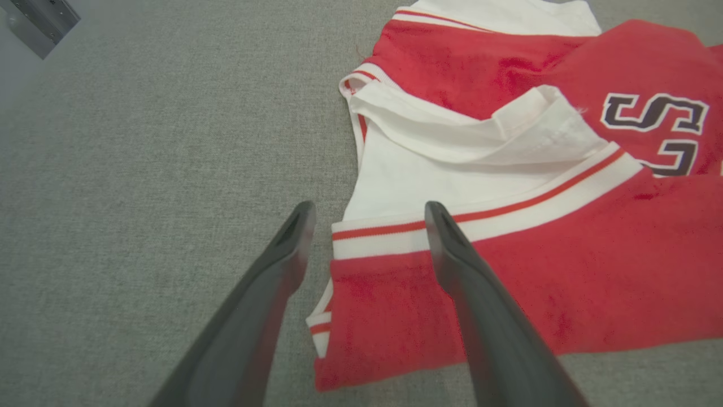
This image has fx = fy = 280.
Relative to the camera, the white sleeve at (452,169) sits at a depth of 15 cm.
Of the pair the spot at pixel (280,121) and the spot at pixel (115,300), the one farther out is the spot at pixel (280,121).
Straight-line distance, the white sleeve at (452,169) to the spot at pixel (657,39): 16 cm.
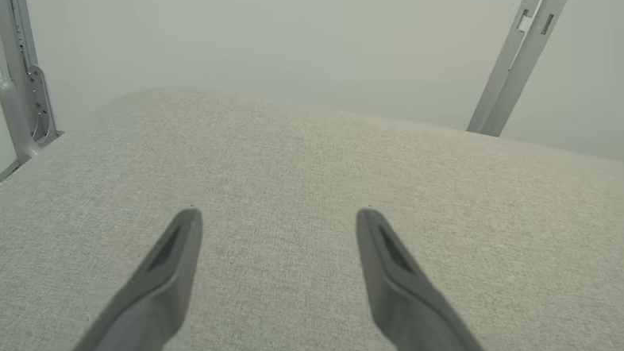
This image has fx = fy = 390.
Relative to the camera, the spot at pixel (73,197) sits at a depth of 29 cm.
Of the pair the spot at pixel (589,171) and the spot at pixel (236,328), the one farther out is the spot at pixel (589,171).
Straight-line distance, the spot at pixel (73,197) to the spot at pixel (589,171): 56 cm.
